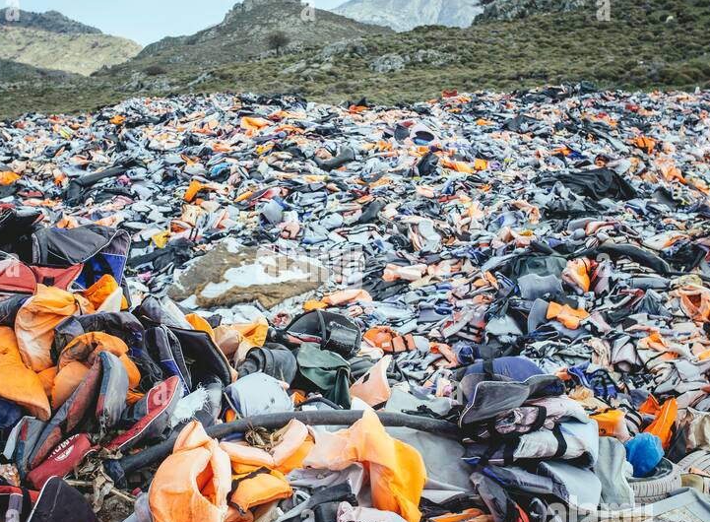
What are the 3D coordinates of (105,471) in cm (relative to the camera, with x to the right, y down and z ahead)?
(-134, 112, 311)

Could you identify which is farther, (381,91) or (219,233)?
(381,91)

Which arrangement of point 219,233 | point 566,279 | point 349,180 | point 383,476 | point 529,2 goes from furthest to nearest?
1. point 529,2
2. point 349,180
3. point 219,233
4. point 566,279
5. point 383,476

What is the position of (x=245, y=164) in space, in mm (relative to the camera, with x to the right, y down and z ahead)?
(-2024, -1732, 11260)

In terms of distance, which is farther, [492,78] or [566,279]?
[492,78]

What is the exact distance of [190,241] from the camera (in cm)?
832

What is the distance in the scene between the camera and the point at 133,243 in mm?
8276

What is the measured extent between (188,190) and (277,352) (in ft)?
20.0

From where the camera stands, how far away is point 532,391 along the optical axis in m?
3.50

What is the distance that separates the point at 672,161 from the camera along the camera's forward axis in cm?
1215

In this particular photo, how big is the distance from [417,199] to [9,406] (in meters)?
7.32

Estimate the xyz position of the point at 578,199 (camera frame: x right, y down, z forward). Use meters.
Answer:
(3.24, -0.87, 9.39)

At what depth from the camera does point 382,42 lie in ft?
119

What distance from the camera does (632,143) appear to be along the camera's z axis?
42.5 ft

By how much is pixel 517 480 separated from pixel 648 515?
72 cm

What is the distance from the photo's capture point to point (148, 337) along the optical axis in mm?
3887

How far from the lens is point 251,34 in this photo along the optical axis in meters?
61.7

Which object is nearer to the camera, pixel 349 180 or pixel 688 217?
pixel 688 217

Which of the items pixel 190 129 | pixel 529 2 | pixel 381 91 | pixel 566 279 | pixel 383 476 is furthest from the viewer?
pixel 529 2

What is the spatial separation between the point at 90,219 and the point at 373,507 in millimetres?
7649

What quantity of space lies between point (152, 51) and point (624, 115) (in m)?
66.6

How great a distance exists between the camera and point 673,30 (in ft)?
107

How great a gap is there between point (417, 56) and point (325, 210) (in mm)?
23933
